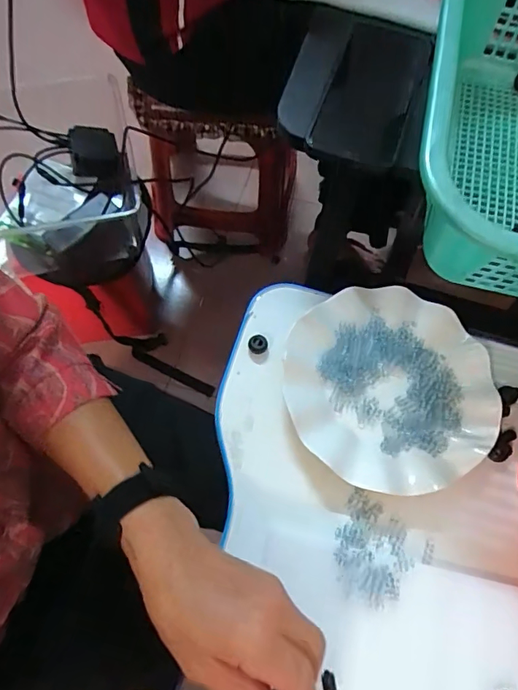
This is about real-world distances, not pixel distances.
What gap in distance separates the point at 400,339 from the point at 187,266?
918 millimetres

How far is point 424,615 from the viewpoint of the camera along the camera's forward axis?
0.358m

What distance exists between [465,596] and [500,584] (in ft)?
0.106

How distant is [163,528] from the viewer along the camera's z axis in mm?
314

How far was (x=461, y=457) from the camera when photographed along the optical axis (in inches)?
15.43

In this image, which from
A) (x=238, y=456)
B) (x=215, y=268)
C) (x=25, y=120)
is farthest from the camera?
(x=215, y=268)

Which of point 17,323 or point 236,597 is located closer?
point 236,597

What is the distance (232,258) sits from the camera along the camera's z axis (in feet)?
4.189

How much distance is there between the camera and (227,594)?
286mm

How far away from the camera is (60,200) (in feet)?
2.897

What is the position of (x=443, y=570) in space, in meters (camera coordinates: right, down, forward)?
(0.146, 0.178, 0.376)

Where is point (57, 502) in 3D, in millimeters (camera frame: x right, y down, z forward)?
(-199, 155, 468)

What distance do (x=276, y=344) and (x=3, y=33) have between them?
64.4cm

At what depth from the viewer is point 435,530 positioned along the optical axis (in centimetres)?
39.2

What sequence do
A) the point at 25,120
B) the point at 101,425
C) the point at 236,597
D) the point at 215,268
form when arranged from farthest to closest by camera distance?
the point at 215,268 → the point at 25,120 → the point at 101,425 → the point at 236,597

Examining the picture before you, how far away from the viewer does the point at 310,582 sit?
0.368 m

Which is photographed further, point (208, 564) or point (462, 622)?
point (462, 622)

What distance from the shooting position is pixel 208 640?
0.910 feet

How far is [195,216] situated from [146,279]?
19.3 centimetres

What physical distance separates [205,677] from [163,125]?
34.89 inches

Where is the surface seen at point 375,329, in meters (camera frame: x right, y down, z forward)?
(0.108, -0.015, 0.440)

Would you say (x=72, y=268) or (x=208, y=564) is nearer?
(x=208, y=564)

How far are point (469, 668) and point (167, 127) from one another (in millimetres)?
917
